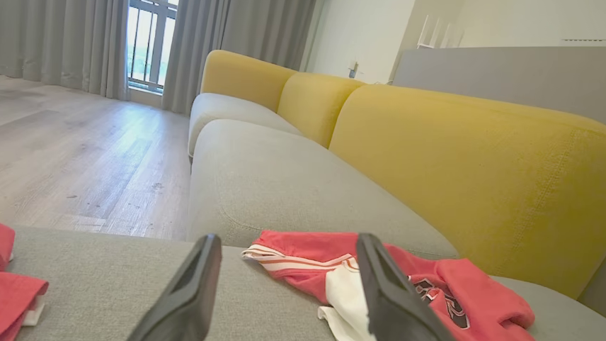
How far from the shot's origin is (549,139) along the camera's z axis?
726 mm

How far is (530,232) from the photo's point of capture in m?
0.716

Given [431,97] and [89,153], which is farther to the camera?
[89,153]

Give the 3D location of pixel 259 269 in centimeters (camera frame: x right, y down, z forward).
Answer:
(-4.8, 10.9, 37.1)

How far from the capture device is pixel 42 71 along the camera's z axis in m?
3.083

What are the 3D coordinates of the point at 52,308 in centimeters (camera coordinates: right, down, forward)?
(-18.4, 10.0, 23.0)

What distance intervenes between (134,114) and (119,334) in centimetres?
297.9

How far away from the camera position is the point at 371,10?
234.8 centimetres

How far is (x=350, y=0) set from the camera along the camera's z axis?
8.940 ft

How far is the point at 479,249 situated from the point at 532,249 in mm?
100

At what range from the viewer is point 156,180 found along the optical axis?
1586 millimetres

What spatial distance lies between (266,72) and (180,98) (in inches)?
46.41

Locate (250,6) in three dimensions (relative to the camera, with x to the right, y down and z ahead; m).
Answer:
(-0.494, -1.536, 3.445)

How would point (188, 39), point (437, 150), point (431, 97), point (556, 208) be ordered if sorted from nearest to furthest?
point (556, 208) < point (437, 150) < point (431, 97) < point (188, 39)

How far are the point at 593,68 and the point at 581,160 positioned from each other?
44.3cm

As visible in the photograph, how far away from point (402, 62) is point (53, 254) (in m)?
1.893

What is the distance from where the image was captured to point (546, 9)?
1.480 metres

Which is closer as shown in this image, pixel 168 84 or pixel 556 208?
pixel 556 208

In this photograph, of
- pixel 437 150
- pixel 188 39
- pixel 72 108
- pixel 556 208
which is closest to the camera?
pixel 556 208

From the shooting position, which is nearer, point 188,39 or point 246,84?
point 246,84

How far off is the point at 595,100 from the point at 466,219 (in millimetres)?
497

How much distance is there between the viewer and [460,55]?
1510 millimetres

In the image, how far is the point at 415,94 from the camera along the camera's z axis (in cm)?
125.4
